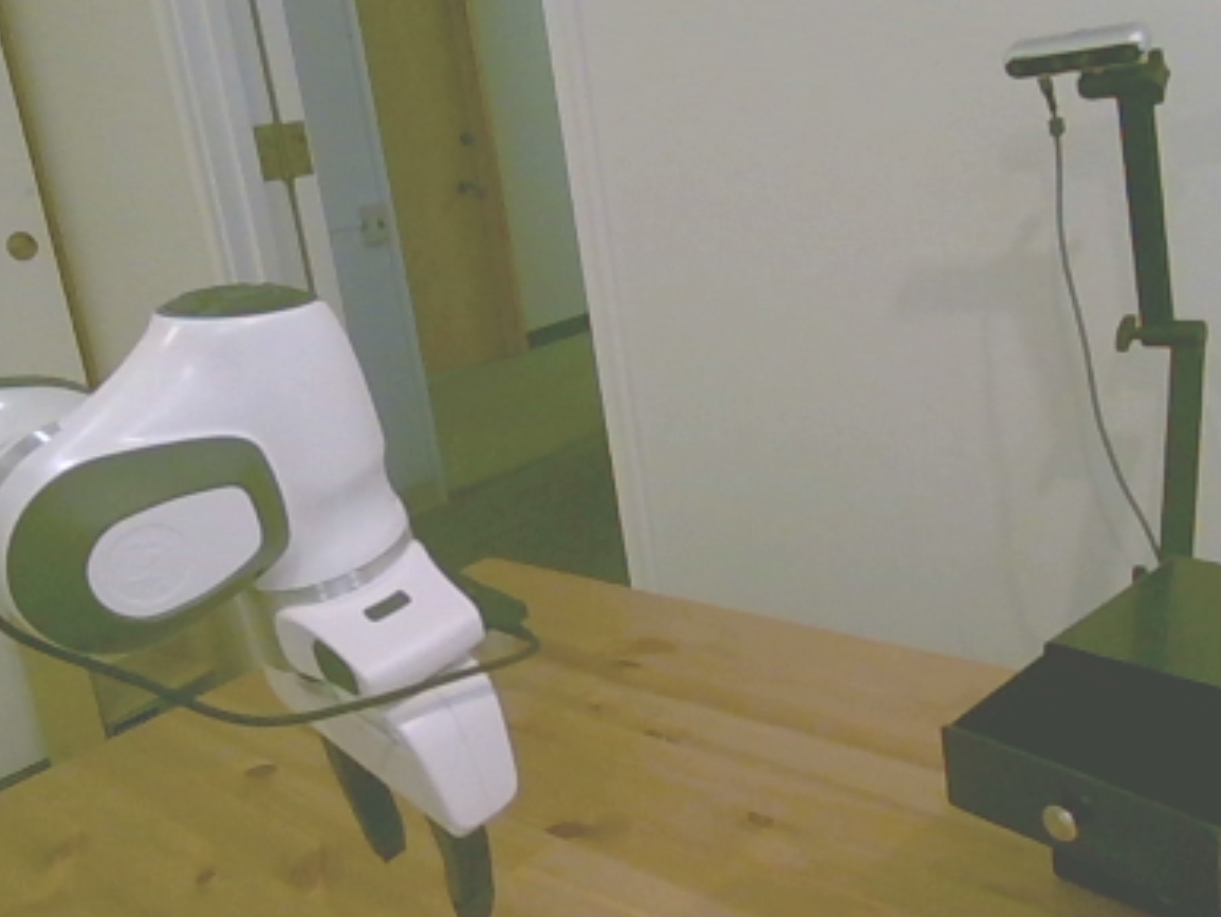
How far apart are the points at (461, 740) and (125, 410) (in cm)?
20.6
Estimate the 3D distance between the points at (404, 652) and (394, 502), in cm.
8.1
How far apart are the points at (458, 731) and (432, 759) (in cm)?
1.7
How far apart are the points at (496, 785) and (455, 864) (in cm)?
7.8
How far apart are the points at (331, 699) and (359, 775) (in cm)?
7.9
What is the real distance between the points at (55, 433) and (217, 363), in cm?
7.1
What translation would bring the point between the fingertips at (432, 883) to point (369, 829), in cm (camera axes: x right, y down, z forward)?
-3.9, -2.6, 1.3
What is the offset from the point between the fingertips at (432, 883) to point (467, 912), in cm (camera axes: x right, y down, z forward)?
2.7, -0.1, -4.4
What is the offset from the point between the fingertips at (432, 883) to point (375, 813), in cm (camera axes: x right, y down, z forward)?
-3.5, -3.4, 1.4
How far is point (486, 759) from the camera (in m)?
0.584
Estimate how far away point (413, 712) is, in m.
0.563
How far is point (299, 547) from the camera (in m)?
0.568
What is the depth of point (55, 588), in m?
0.491
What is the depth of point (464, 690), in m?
0.578
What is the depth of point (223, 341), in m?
0.534
